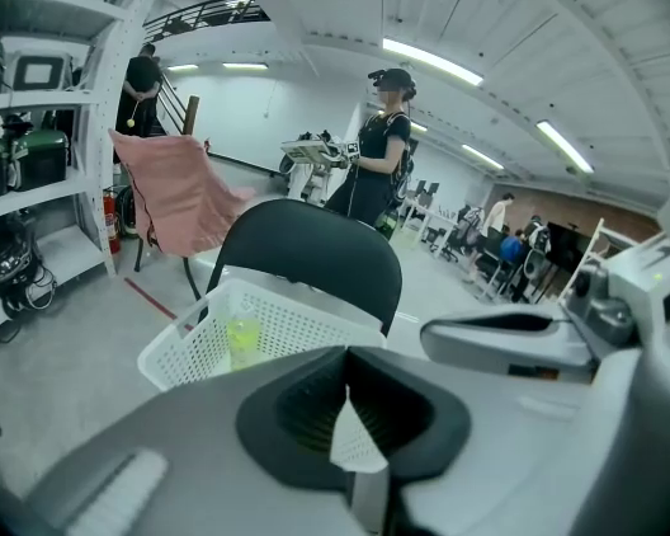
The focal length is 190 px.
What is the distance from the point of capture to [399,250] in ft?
9.480

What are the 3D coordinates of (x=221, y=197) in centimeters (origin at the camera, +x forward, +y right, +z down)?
(80.0, -54.3, -32.5)

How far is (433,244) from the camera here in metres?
3.999

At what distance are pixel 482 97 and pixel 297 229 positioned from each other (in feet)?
11.358

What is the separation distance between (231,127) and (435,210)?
15.511 ft

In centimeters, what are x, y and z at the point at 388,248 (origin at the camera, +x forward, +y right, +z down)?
(42.7, 12.4, -4.4)

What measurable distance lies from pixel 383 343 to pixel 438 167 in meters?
5.853

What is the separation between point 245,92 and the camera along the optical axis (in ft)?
9.976

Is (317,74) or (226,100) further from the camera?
(226,100)

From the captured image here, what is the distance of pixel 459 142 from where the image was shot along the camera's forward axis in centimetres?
359.8

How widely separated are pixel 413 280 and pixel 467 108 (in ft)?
11.061

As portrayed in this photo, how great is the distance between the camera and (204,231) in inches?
32.78

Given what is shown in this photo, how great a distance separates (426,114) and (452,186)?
2.159 meters

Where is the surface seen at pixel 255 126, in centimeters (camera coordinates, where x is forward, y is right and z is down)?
(339.6, -178.3, -306.4)

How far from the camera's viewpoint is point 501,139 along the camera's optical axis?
8.641 feet

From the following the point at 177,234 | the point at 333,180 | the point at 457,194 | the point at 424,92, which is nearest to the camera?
the point at 177,234

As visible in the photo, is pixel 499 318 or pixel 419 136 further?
pixel 419 136

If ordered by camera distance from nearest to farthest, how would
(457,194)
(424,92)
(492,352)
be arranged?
(492,352), (424,92), (457,194)

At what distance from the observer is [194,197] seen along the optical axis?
69.1 cm

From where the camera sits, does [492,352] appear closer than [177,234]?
Yes

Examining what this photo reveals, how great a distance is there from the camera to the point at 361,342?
1.292 ft

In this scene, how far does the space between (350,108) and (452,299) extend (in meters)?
3.861

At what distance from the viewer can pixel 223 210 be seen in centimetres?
88.2
